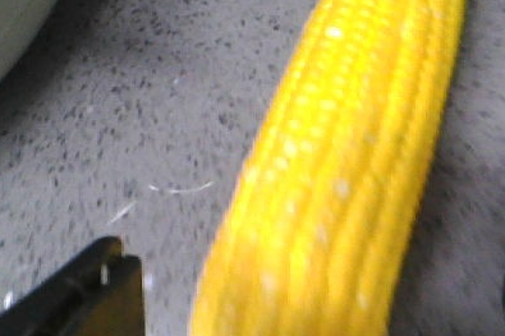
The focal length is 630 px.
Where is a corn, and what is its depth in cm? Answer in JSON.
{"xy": [299, 279], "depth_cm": 15.2}
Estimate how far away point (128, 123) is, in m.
0.22
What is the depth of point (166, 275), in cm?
20.3
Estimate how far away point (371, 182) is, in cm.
16.2
